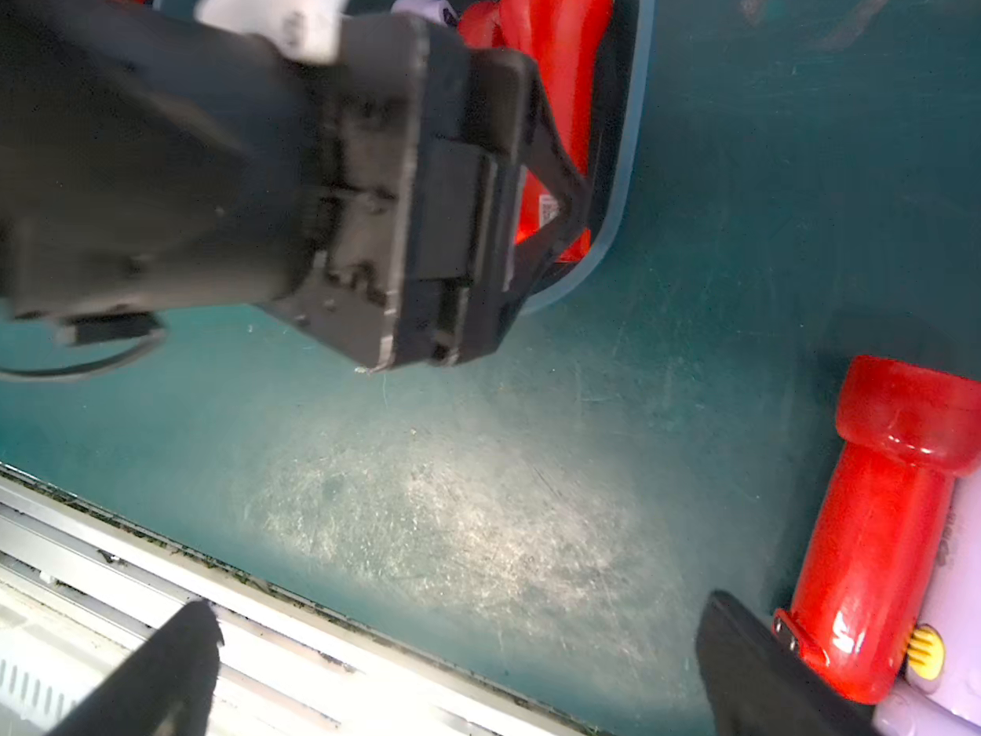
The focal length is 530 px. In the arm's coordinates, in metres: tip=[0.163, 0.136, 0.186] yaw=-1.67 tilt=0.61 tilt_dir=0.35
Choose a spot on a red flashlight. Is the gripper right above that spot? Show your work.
Red flashlight: at (915, 418)
Spot straight below the gripper: (545, 476)
Offset right in the image ≈ 0.138 m
Offset up in the image ≈ 0.032 m
Image right, in the arm's axes = (cos(yaw), sin(yaw)) = (cos(-1.67), sin(-1.67)) = (-0.099, -0.995)
Image up, in the arm's axes = (-sin(yaw), cos(yaw)) = (0.995, -0.099)
Move = offset right · image right + offset up · image up = 0.138 · (-0.099, -0.995) + 0.032 · (0.995, -0.099) = (0.018, -0.140) m
Target = tip + move = (0.163, 0.136) + (0.018, -0.140) = (0.181, -0.004) m
Length of the move = √(0.018² + (-0.140)²) = 0.141 m
Lined up (within 0.02 m)? 0.141 ≥ 0.02, so no
